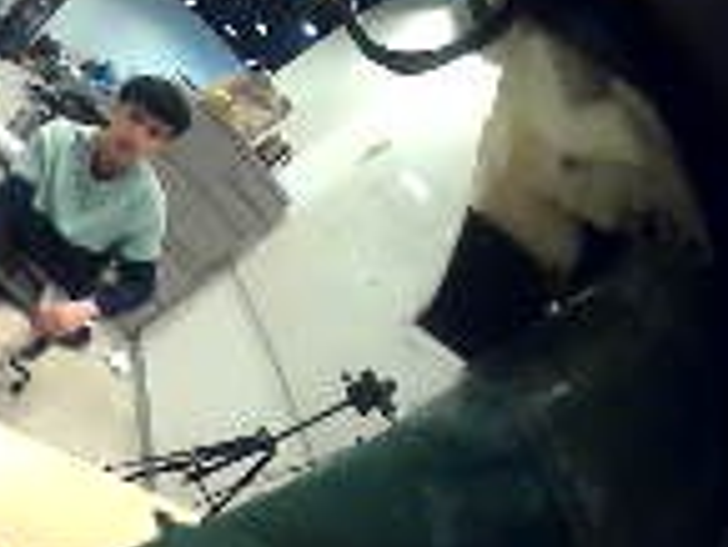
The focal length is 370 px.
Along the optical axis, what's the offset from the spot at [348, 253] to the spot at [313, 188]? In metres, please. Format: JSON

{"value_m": 0.47}

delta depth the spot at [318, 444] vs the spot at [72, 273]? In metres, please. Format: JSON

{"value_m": 0.57}

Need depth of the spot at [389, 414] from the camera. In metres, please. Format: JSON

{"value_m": 1.14}

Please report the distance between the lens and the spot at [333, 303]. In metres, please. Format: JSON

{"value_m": 1.96}

